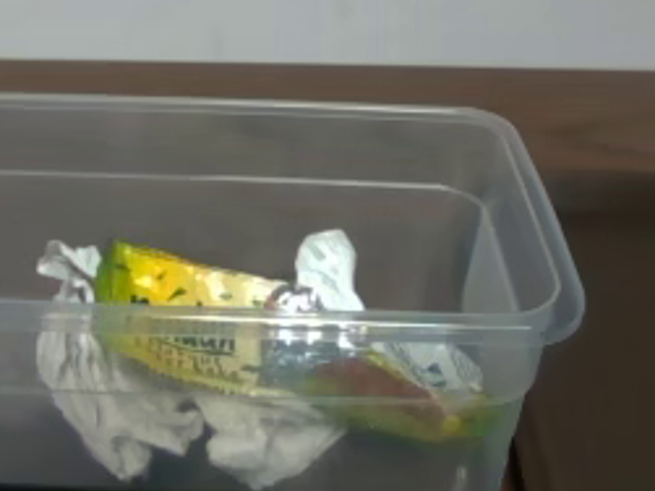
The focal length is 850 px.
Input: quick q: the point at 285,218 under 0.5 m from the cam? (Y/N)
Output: Y
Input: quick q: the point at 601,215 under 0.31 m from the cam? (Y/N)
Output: N
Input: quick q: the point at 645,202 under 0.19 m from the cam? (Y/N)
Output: N
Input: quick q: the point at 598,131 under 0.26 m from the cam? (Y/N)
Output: N
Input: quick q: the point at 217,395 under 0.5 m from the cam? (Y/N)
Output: Y
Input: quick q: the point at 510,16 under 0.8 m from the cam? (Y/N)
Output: Y
